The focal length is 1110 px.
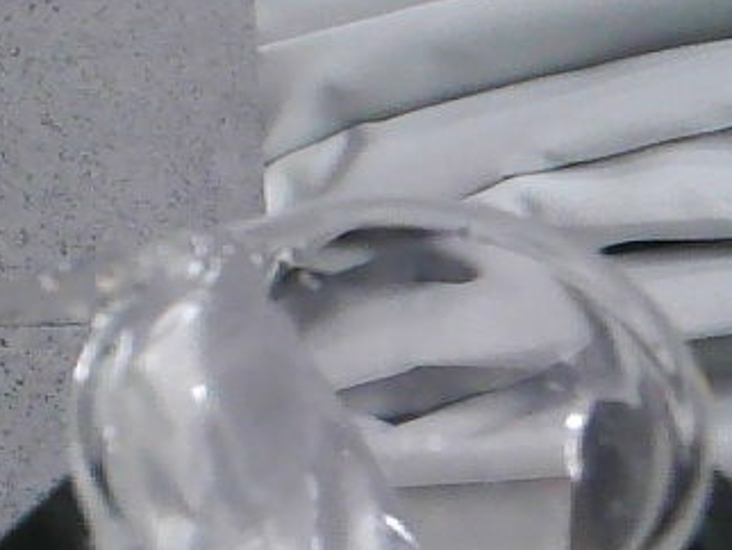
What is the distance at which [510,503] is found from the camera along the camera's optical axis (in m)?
0.120

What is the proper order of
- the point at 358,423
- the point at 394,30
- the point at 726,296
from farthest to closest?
the point at 394,30, the point at 726,296, the point at 358,423

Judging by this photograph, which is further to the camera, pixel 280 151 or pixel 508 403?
pixel 280 151

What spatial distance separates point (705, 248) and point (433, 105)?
16.0 centimetres

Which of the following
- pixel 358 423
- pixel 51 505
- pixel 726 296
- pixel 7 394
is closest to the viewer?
pixel 51 505

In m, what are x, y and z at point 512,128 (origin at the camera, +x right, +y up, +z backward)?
(0.071, 0.071, -0.530)

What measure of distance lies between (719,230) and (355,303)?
0.411 meters

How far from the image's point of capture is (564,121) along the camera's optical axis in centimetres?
51.6

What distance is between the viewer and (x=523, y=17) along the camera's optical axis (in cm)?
53.0

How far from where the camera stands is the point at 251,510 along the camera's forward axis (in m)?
0.113

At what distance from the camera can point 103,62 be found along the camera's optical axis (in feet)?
1.493

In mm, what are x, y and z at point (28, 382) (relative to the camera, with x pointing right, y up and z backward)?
(-118, -37, -399)

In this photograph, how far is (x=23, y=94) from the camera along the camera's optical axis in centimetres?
40.5

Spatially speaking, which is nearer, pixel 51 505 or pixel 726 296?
pixel 51 505

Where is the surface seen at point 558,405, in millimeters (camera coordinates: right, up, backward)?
(19, -13, -109)

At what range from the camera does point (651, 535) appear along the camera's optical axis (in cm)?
9.6

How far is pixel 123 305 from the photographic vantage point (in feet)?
0.323

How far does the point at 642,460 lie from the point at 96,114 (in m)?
0.380

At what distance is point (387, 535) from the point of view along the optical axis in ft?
0.400

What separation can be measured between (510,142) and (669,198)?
8.1cm

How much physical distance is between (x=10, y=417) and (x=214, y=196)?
177 millimetres

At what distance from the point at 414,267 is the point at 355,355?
0.040ft

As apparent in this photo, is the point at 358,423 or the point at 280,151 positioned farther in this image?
the point at 280,151
